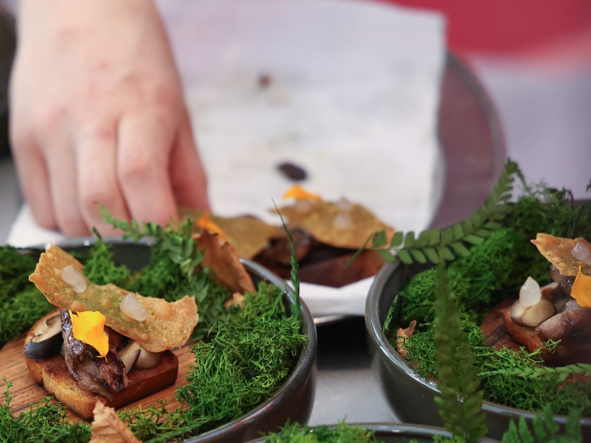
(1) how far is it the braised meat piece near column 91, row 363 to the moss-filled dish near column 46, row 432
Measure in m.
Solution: 0.044
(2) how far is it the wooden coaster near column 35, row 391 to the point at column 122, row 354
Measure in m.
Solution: 0.039
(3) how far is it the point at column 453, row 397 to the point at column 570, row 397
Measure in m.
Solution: 0.053
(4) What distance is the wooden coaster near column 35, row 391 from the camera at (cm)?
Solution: 56.1
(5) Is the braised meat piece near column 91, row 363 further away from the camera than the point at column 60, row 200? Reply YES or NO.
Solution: NO
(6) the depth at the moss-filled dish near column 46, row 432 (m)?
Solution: 0.511
